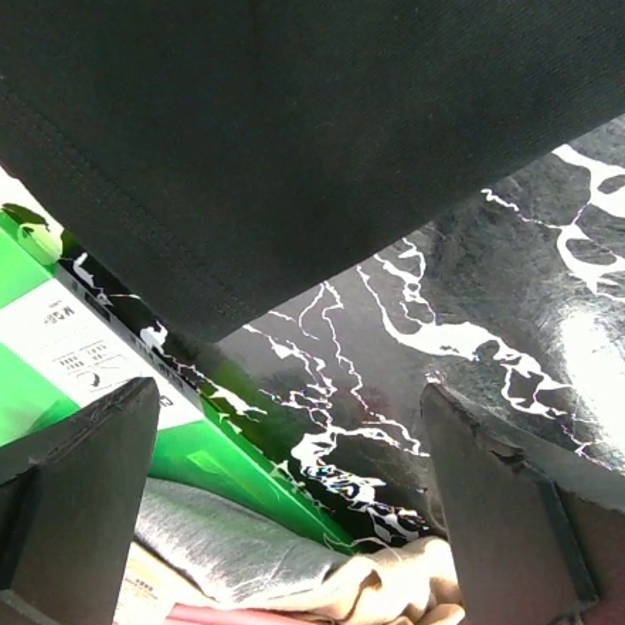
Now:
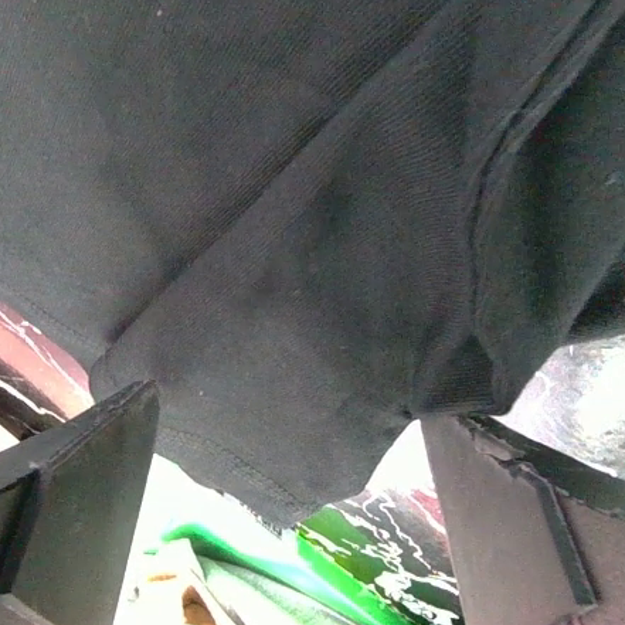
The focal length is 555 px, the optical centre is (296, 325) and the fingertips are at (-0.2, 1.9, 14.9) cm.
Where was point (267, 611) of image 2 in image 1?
[160, 509]
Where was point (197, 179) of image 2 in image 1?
out of view
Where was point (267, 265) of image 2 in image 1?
out of view
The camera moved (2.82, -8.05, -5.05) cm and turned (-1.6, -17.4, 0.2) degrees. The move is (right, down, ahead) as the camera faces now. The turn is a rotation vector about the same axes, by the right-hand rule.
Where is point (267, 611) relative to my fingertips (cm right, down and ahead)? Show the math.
Match in image 1: (160, 509)
Lens distortion: small
With the camera's turn undone = (160, 509) rotated by (1.6, 17.4, -0.2) degrees = (332, 487)
Shift in y = 487 - 611 = -124 px
Pixels from centre = 487 - 325 = 162 px
Depth = (focal length * move down - pixels from centre * move ahead) / shift = (555 * (-8.05) - 162 * (-5.05)) / (-124) = (-4467.75 - (-818.1)) / (-124) = -3649.65 / (-124) = 29.4 cm
Right of the camera ≈ -1.6 cm
Down from the camera ≈ 15.3 cm
From the fingertips = (right, down, depth) - fingertips = (-1.6, 15.3, 29.4) - (-0.2, 1.9, 14.9) = (-1.4, 13.4, 14.5) cm
Between the fingers? no
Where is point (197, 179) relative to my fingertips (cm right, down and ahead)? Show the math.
Match in image 1: out of view, so can't triangulate
Estimated depth ≈ 13.2 cm
Right of the camera = (x - centre x) * depth / focal length = (197 - 296) * 13.2 / 555 = -2.4 cm
Down from the camera = (y - centre y) * depth / focal length = (179 - 325) * 13.2 / 555 = -3.5 cm
From the fingertips = (right, down, depth) - fingertips = (-2.4, -3.5, 13.2) - (-0.2, 1.9, 14.9) = (-2.2, -5.4, -1.7) cm
Between the fingers? no
